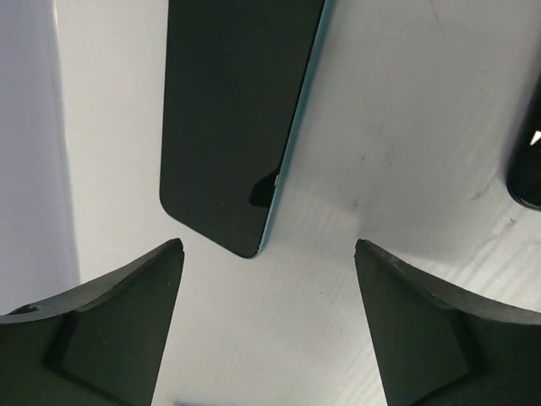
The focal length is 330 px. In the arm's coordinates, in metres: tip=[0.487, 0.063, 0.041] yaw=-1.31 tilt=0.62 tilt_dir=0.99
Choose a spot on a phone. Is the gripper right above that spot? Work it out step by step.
Phone: at (241, 59)
Where the gripper would land: (289, 224)
Error right in the picture ≈ -0.021 m
Error up in the picture ≈ 0.076 m
Picture right, in the arm's axes = (cos(yaw), sin(yaw)) = (cos(-1.31), sin(-1.31)) = (0.258, -0.966)
Picture up, in the arm's axes = (-sin(yaw), cos(yaw)) = (0.966, 0.258)
Move = error right × picture right + error up × picture up = -0.021 × (0.258, -0.966) + 0.076 × (0.966, 0.258) = (0.068, 0.040) m
Target = tip + move = (0.487, 0.063) + (0.068, 0.040) = (0.555, 0.103) m
Length of the move = √(0.068² + 0.040²) = 0.079 m
Lined up (within 0.02 m)? 0.079 ≥ 0.02, so no
